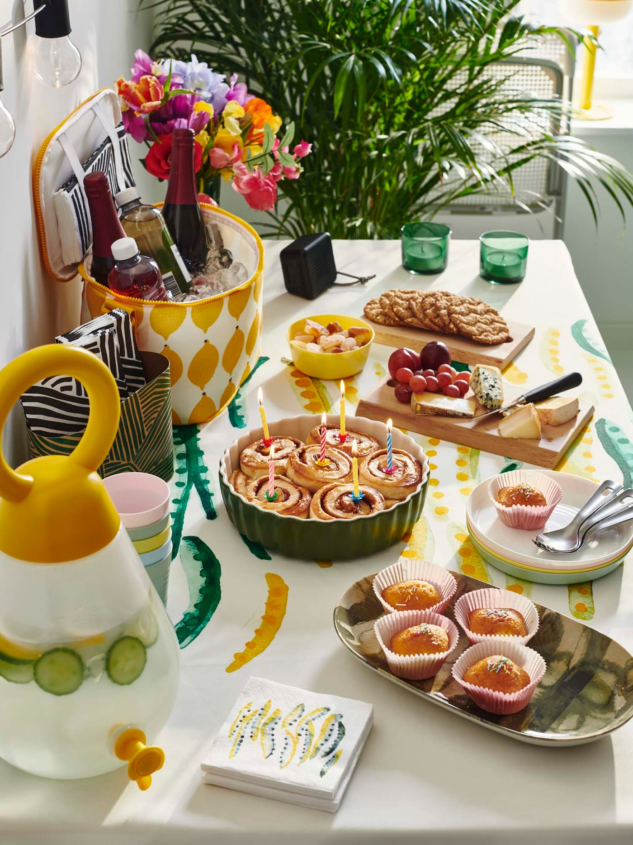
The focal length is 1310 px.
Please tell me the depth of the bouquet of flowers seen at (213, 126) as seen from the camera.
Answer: The z-distance from the camera to the bouquet of flowers seen at (213, 126) is 2.30 metres.
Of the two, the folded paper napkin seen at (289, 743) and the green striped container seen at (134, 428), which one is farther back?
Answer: Given the folded paper napkin seen at (289, 743) and the green striped container seen at (134, 428), the farther one from the lens is the green striped container.
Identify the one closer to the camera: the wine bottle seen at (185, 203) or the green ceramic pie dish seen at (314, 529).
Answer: Of the wine bottle seen at (185, 203) and the green ceramic pie dish seen at (314, 529), the one in front from the camera's view is the green ceramic pie dish.
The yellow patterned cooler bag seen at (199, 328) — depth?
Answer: From the lens, the yellow patterned cooler bag seen at (199, 328) is about 1.96 metres away.
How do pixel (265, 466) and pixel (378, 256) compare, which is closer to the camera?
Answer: In the comparison between pixel (265, 466) and pixel (378, 256), the closer to the camera is pixel (265, 466).
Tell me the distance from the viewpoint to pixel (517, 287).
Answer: From the look of it, pixel (517, 287) is 2.56 metres from the camera.
